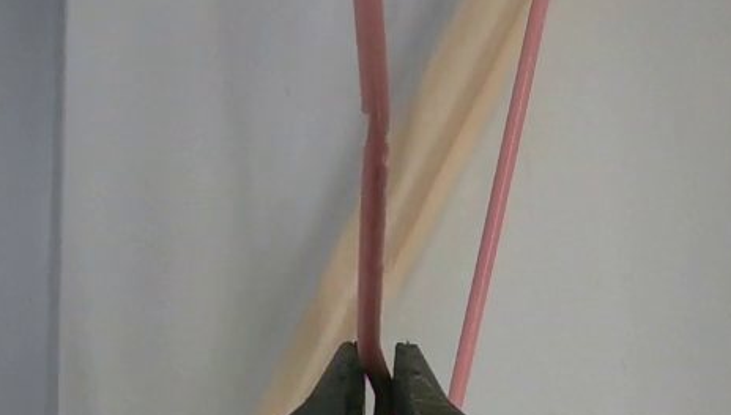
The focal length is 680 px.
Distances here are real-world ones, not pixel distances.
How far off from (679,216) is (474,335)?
3.63 inches

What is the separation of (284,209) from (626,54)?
171mm

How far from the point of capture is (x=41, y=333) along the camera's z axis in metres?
0.47

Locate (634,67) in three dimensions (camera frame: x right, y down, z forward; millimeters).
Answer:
(105, -54, 267)

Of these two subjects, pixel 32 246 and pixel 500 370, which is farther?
pixel 32 246

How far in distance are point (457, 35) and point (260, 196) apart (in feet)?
0.45

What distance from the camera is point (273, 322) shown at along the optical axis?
13.12 inches

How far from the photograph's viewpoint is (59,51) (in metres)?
0.50

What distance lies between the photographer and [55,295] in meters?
0.44

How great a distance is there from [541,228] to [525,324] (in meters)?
0.04

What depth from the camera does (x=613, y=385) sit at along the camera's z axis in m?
0.25

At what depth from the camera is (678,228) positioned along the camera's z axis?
24.8 cm

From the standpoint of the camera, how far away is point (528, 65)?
28.9 cm

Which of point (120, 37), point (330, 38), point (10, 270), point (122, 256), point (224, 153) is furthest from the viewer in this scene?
point (10, 270)

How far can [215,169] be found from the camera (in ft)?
1.22

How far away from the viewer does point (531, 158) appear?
0.28 m

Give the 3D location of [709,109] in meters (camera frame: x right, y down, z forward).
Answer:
(0.127, -0.036, 0.250)

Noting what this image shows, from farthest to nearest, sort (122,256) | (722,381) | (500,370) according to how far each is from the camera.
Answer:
(122,256)
(500,370)
(722,381)

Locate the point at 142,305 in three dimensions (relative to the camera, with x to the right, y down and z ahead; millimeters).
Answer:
(-126, 56, 382)

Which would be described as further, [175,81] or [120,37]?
[120,37]

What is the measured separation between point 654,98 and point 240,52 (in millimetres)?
215

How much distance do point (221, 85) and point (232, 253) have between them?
0.09 meters

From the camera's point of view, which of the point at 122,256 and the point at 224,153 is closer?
the point at 224,153
